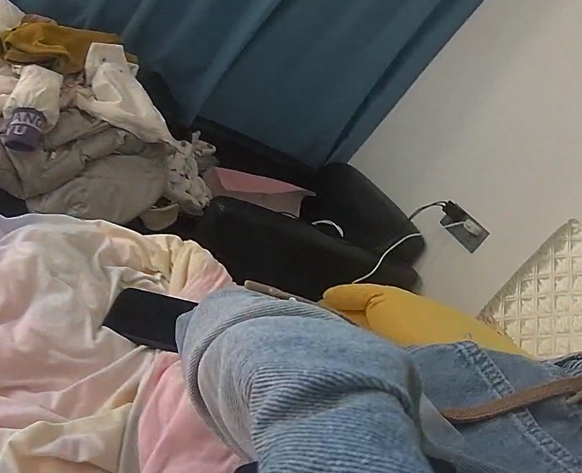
Camera distance of the spot at <213, 141> in cm?
=> Roughly 147.5cm.
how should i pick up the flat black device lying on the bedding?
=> gently, by its edges
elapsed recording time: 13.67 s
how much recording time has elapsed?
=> 13.67 seconds
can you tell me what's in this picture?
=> it's a tilted view of a messy room with blue denim clothing up front, pastel bedding, a dark phone-like slab, a heap of clothes, a black sofa or chair and a blue curtain.
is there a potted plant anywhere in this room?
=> no, there's no potted plant in view.
